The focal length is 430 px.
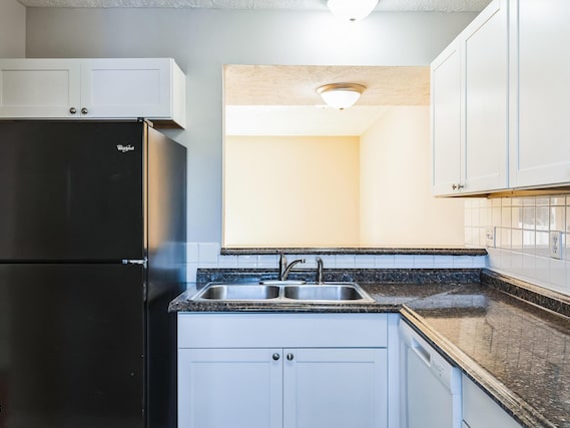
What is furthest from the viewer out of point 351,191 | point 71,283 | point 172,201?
point 351,191

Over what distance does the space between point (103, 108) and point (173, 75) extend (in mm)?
379

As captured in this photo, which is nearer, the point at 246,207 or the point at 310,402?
the point at 310,402

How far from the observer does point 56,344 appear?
5.66 ft

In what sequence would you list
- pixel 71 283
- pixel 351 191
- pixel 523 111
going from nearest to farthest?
pixel 523 111 → pixel 71 283 → pixel 351 191

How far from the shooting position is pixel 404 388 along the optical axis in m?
1.73

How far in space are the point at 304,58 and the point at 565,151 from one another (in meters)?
1.56

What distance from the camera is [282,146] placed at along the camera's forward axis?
6578 millimetres

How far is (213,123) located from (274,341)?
4.07 ft

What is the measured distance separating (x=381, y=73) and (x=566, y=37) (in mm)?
1411

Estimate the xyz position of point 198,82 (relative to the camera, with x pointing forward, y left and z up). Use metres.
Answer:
(2.39, 0.48, 0.73)

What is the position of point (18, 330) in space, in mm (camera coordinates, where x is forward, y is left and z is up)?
(1731, 1067, -465)

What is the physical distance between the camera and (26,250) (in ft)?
5.68

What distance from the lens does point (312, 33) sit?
7.83ft

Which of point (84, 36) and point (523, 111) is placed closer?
point (523, 111)

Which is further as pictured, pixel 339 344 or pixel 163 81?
pixel 163 81

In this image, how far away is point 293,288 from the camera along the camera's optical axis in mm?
2228

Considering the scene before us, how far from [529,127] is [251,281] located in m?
1.51

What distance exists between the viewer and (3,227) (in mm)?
1734

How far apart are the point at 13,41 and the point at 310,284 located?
6.64ft

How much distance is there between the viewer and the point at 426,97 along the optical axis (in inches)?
115

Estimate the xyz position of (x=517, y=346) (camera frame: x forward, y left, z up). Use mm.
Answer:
(1234, -668, -380)

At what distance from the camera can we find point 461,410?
47.5 inches
